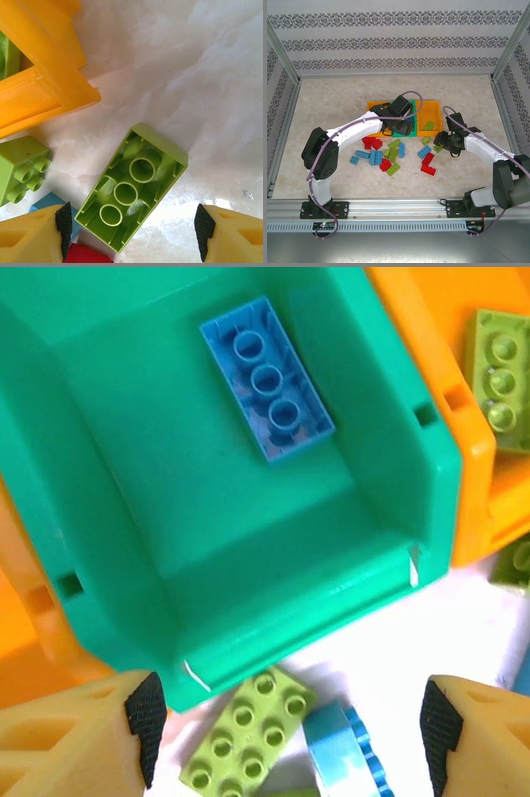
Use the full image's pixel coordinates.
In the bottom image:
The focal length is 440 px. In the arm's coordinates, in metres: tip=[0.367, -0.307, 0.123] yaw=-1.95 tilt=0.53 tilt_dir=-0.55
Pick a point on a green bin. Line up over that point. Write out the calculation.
Green bin: at (385, 544)
Going straight down, the gripper lands at: (273, 642)
Gap right in the picture ≈ 0.042 m
Gap up in the picture ≈ 0.036 m
Picture right, in the arm's axes = (cos(yaw), sin(yaw)) = (cos(-1.95), sin(-1.95)) = (-0.370, -0.929)
Picture up, in the arm's axes = (-sin(yaw), cos(yaw)) = (0.929, -0.370)
Move = gap right × picture right + gap up × picture up = 0.042 × (-0.370, -0.929) + 0.036 × (0.929, -0.370) = (0.018, -0.052) m
Target = tip + move = (0.367, -0.307) + (0.018, -0.052) = (0.385, -0.359) m
Length of the move = √(0.018² + (-0.052)²) = 0.055 m
Lined up before moving (within 0.02 m)? 0.055 ≥ 0.02, so no
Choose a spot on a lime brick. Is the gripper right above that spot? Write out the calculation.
Lime brick: at (246, 731)
Going straight down, the gripper lands at: (273, 642)
Gap right in the picture ≈ -0.010 m
Gap up in the picture ≈ -0.044 m
Picture right, in the arm's axes = (cos(yaw), sin(yaw)) = (cos(-1.95), sin(-1.95)) = (-0.370, -0.929)
Picture up, in the arm's axes = (-sin(yaw), cos(yaw)) = (0.929, -0.370)
Move = gap right × picture right + gap up × picture up = -0.010 × (-0.370, -0.929) + (-0.044) × (0.929, -0.370) = (-0.037, 0.026) m
Target = tip + move = (0.367, -0.307) + (-0.037, 0.026) = (0.330, -0.281) m
Length of the move = √((-0.037)² + 0.026²) = 0.045 m
Lined up (within 0.02 m)? 0.045 ≥ 0.02, so no
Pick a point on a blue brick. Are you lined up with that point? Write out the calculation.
Blue brick: at (346, 768)
Going straight down, the gripper lands at: (273, 642)
Gap right in the picture ≈ 0.029 m
Gap up in the picture ≈ -0.052 m
Picture right, in the arm's axes = (cos(yaw), sin(yaw)) = (cos(-1.95), sin(-1.95)) = (-0.370, -0.929)
Picture up, in the arm's axes = (-sin(yaw), cos(yaw)) = (0.929, -0.370)
Move = gap right × picture right + gap up × picture up = 0.029 × (-0.370, -0.929) + (-0.052) × (0.929, -0.370) = (-0.059, -0.008) m
Target = tip + move = (0.367, -0.307) + (-0.059, -0.008) = (0.308, -0.315) m
Length of the move = √((-0.059)² + (-0.008)²) = 0.060 m
Lined up (within 0.02 m)? 0.060 ≥ 0.02, so no
